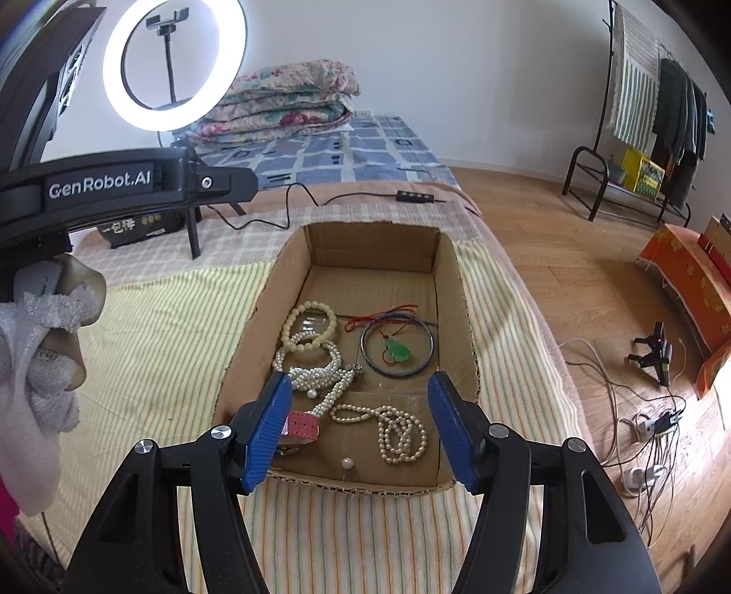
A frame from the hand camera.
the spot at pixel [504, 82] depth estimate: 1076 mm
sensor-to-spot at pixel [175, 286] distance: 345 mm
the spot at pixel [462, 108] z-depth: 1243 mm
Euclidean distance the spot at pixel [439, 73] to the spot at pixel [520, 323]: 1528 mm
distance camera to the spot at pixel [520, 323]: 281 mm
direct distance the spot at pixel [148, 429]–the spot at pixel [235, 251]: 283 mm
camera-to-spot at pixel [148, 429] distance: 204 mm
